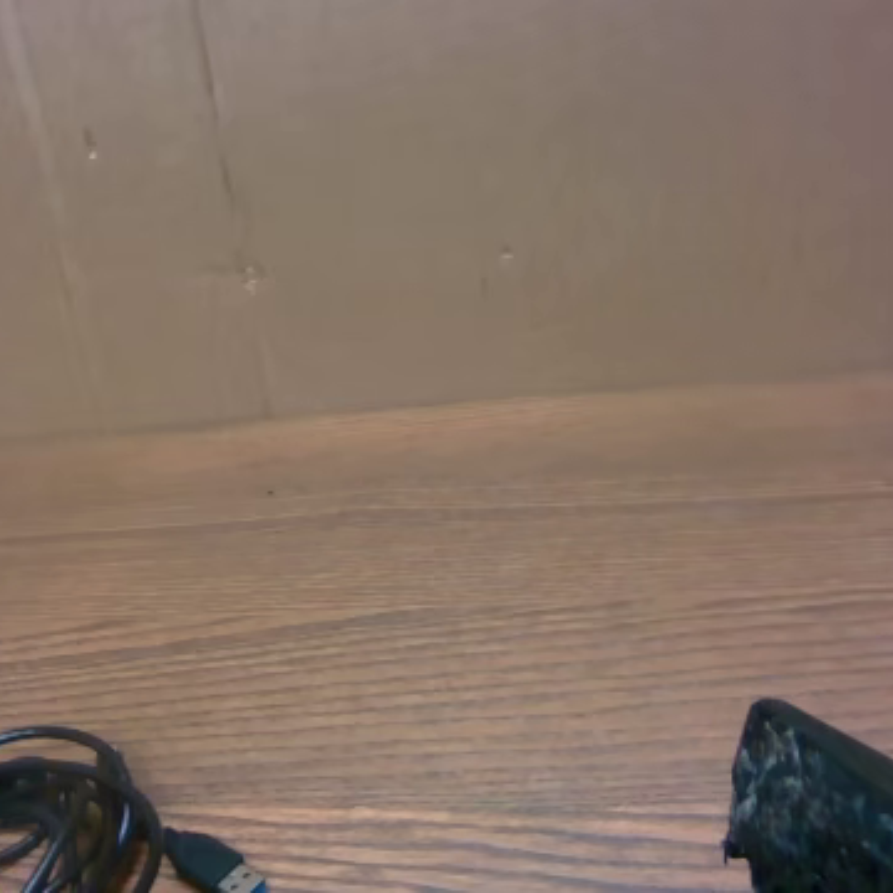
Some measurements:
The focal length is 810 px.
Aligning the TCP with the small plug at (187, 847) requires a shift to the left.
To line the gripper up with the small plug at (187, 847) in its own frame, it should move 0.058 meters left and 0.181 meters down.
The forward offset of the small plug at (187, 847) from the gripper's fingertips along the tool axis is 0.129 meters.
